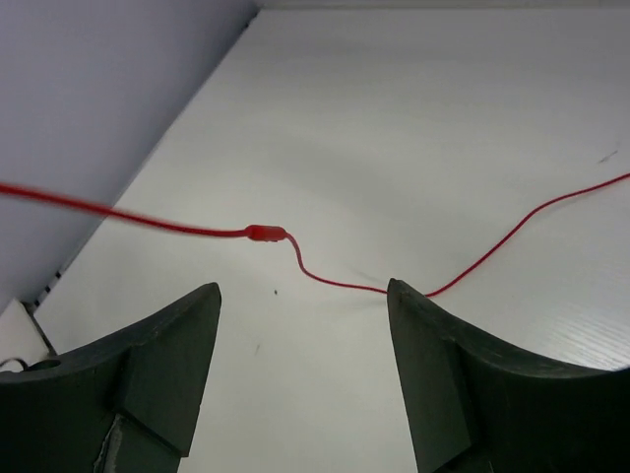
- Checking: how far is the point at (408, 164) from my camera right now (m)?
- About 0.435 m.
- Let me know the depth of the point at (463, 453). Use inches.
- About 2.9 in.
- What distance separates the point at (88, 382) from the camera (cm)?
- About 6.4 cm.
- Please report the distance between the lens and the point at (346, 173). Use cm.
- About 47.0 cm.
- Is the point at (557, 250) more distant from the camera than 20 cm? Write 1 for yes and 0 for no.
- 1
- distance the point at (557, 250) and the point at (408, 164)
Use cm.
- About 17.7 cm.
